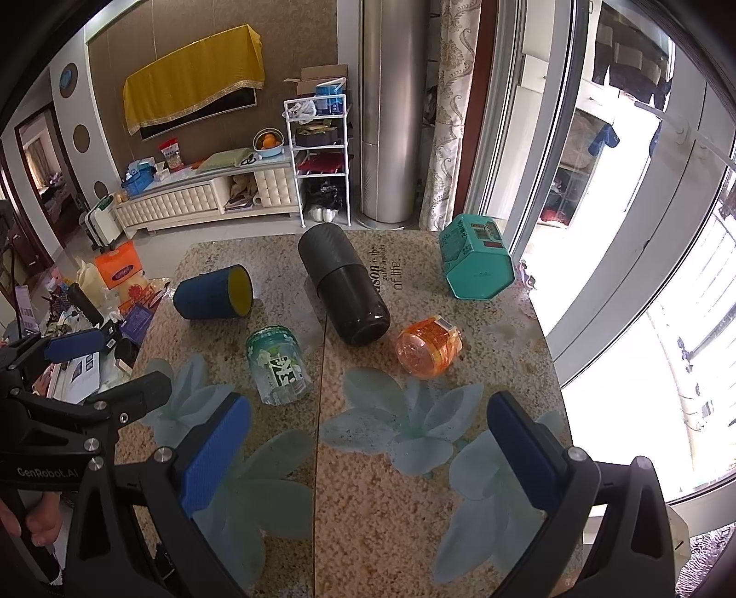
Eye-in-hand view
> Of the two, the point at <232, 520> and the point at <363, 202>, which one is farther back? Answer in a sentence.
The point at <363, 202> sits farther back.
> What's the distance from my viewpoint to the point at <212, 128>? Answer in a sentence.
The depth is 1460 mm.
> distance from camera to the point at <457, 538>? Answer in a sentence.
It's 222 mm away.
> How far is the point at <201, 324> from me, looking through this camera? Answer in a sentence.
It's about 390 mm away.
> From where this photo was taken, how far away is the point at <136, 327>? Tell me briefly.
Around 683 mm.
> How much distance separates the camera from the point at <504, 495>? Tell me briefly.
247 mm, roughly.
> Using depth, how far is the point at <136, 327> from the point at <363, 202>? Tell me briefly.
~1469 mm
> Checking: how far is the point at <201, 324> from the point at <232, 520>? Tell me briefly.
approx 293 mm
